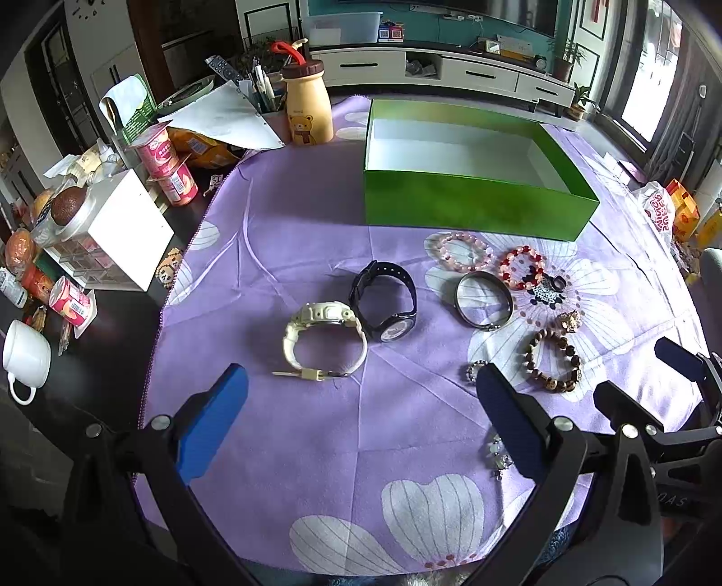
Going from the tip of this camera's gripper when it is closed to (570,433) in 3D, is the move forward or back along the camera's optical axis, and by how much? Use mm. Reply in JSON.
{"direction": "back", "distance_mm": 75}

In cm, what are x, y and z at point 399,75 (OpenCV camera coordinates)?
(25.0, -138.0, 142.9)

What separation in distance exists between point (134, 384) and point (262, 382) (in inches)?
6.21

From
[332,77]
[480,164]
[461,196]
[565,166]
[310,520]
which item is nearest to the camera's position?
[310,520]

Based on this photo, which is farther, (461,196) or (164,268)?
(164,268)

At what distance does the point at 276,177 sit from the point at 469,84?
187.1cm

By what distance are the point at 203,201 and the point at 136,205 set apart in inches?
4.79

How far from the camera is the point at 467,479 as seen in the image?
0.162 meters

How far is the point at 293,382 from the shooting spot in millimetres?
211

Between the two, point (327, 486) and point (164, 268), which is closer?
point (327, 486)

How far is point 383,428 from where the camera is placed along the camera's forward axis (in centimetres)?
19.0

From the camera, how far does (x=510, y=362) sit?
211 millimetres

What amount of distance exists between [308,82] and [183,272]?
0.307 metres

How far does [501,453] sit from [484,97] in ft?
7.181

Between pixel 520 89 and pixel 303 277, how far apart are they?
2210 millimetres

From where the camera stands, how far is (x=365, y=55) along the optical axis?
129.7 cm

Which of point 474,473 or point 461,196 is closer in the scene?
point 474,473

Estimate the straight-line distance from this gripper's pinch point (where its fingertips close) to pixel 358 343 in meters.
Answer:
0.098

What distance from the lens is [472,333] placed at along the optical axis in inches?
8.98

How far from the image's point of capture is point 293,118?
0.363 metres

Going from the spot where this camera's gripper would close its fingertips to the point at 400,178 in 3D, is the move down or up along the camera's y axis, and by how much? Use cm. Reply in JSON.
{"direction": "up", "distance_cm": 13.3}

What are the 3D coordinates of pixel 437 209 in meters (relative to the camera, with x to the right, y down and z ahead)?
(0.078, -0.078, 0.270)

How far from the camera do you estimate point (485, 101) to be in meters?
1.564

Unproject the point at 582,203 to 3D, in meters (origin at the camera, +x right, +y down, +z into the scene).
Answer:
(0.247, -0.091, 0.227)

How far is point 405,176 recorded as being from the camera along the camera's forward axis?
23.8 cm

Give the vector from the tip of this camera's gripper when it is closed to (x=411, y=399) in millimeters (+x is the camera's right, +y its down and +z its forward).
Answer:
(39, 54, 71)

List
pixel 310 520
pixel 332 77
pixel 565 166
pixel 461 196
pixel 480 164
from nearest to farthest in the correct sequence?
1. pixel 310 520
2. pixel 461 196
3. pixel 565 166
4. pixel 480 164
5. pixel 332 77
